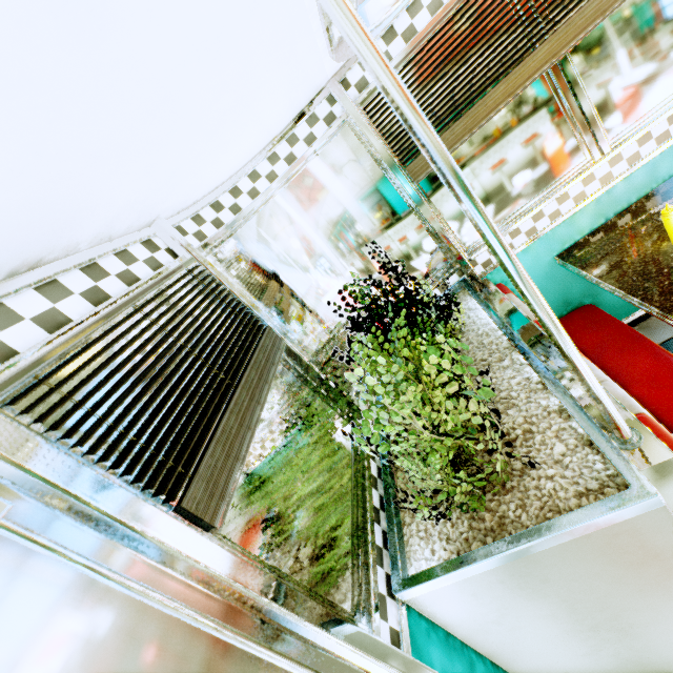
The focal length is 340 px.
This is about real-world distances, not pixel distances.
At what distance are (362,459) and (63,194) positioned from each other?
1.49 metres

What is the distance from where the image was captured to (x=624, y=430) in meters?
1.09

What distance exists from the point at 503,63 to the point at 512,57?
49 millimetres

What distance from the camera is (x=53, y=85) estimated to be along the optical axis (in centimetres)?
51

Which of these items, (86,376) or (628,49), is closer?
(86,376)

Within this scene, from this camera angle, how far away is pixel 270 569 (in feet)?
3.06

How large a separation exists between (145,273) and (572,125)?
249 centimetres

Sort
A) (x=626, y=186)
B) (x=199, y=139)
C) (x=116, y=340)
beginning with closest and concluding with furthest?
(x=116, y=340) → (x=199, y=139) → (x=626, y=186)

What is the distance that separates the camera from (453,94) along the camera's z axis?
195cm

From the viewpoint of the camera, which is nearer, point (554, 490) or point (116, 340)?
point (116, 340)

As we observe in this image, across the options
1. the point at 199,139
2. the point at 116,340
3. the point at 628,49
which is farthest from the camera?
the point at 628,49

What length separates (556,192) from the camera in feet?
7.09

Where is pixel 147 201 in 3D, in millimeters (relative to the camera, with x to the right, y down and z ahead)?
(-668, -478, 1191)

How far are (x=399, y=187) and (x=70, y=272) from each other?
188 centimetres

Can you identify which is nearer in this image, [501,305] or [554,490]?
[554,490]

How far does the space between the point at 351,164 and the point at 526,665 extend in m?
2.70

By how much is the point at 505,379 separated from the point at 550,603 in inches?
33.1

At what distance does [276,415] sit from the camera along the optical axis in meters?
1.40

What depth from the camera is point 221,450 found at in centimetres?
95

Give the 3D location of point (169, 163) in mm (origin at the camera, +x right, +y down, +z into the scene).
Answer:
(-535, -556, 1081)

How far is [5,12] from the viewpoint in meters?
0.38

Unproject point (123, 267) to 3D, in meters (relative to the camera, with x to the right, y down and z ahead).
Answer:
(-0.74, -0.24, 1.17)

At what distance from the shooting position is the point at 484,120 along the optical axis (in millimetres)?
1981
